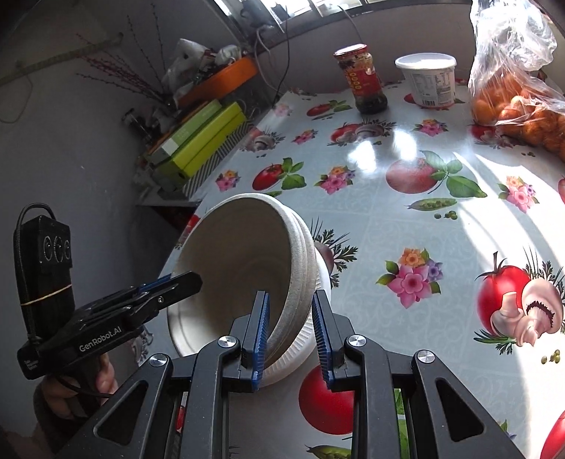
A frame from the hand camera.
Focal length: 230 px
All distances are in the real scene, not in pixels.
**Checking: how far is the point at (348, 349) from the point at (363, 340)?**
0.008 m

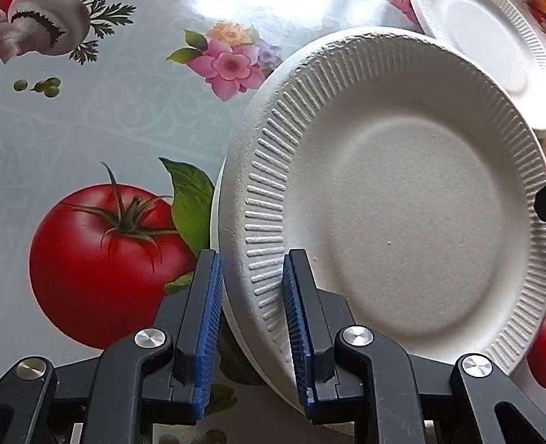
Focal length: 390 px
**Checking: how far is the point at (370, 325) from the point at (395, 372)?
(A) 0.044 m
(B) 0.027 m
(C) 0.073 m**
(C) 0.073 m

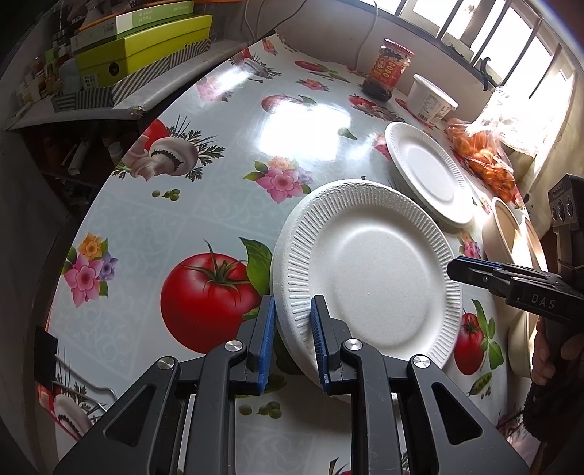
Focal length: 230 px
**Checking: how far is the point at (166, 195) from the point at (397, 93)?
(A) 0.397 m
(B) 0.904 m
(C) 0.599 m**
(C) 0.599 m

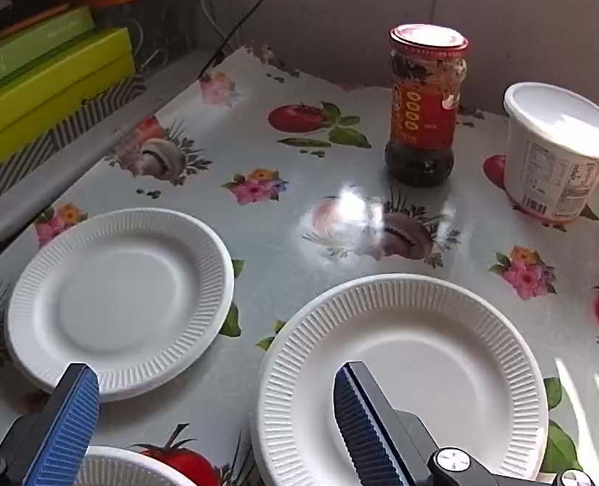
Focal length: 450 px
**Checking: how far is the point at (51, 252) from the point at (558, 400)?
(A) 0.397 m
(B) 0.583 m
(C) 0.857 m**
(A) 0.397 m

